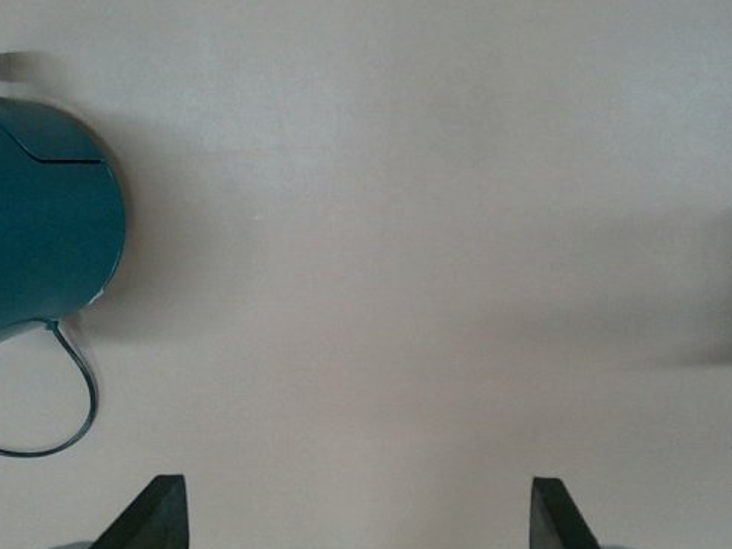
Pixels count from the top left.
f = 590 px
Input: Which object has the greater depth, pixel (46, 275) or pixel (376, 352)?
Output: Pixel (376, 352)
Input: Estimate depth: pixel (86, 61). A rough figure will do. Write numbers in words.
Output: Sixty-one centimetres
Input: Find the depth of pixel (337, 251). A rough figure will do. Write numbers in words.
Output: Sixty-two centimetres
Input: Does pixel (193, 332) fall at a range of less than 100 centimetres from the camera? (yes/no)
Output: Yes
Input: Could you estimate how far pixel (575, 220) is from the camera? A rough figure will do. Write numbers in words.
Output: Fifty-nine centimetres
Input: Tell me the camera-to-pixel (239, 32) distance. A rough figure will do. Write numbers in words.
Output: Fifty-nine centimetres
